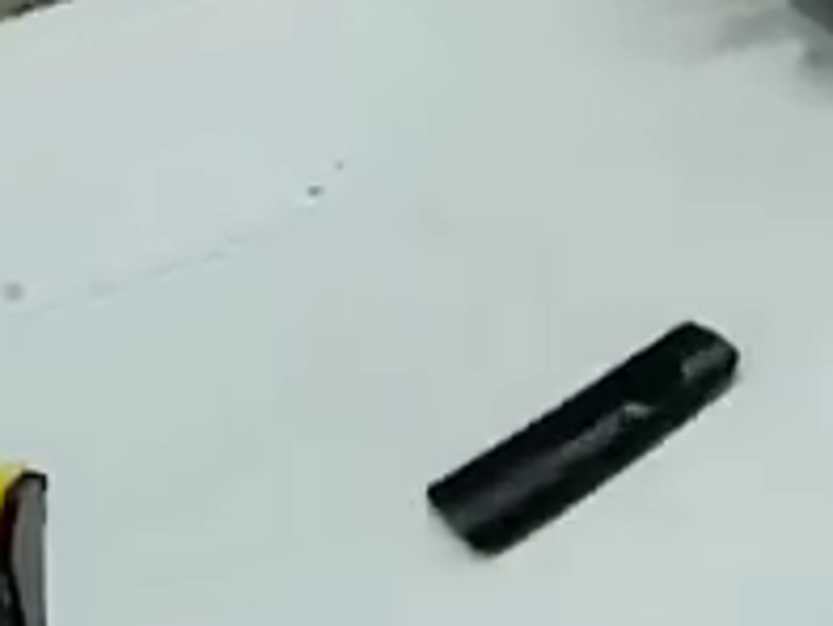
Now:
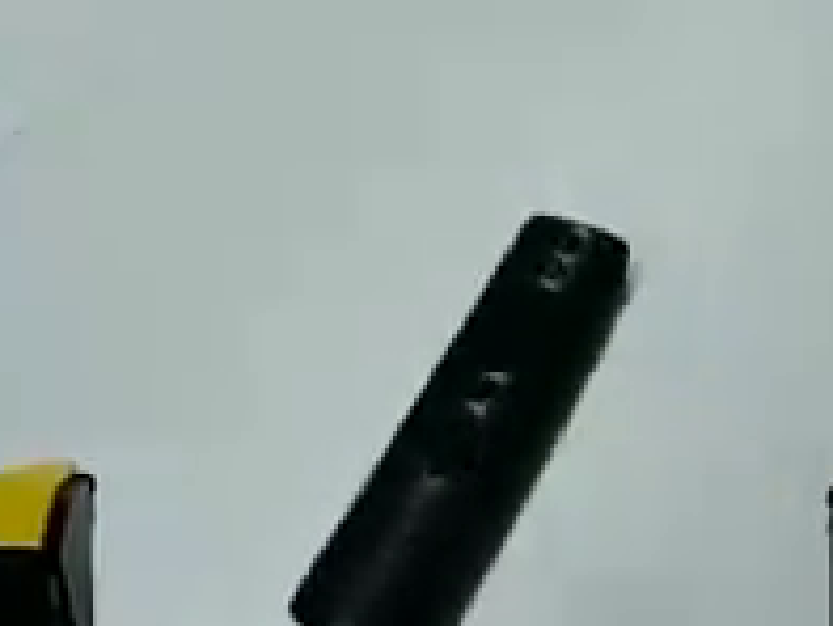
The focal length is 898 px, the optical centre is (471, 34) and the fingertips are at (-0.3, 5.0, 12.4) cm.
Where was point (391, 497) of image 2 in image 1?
[527, 454]
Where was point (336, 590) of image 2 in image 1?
[464, 491]
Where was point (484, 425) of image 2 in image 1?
[611, 430]
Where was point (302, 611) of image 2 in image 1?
[435, 495]
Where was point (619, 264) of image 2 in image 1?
[730, 366]
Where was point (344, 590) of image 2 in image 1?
[470, 493]
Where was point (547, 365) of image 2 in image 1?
[663, 409]
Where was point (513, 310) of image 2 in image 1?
[650, 370]
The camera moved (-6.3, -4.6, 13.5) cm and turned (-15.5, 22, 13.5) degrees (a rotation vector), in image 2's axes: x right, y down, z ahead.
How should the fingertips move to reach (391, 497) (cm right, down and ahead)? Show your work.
Same point in image 1: (527, 454)
Lens distortion: large, but it has little effect on this depth
With the camera's turn undone = (527, 454) rotated by (15.5, -22, -13.5) degrees = (250, 210)
Disparity in y = 210 - 497 = -287 px
Pixels from centre = 210 - 34 = 176 px
Depth = (focal length × move down - pixels from centre × move ahead) / disparity = (898 × (-4.6) - 176 × 13.5) / (-287) = (-4130.8 - 2376) / (-287) = -6506.8 / (-287) = 22.7 cm
Right of the camera ≈ -2.3 cm
Down from the camera ≈ 12.9 cm
Offset = (right, down, depth) - fingertips = (-2.3, 12.9, 22.7) - (-0.3, 5.0, 12.4) = (-2.0, 7.9, 10.3) cm
Between the fingers? no
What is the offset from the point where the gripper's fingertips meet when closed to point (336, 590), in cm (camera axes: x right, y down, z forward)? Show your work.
Same point in image 1: (464, 491)
Lens distortion: too large to triangulate
Depth ≈ 20.2 cm
Right of the camera ≈ -3.6 cm
Down from the camera ≈ 14.6 cm
Offset = (right, down, depth) - fingertips = (-3.6, 14.6, 20.2) - (-0.3, 5.0, 12.4) = (-3.3, 9.6, 7.8) cm
Between the fingers? no
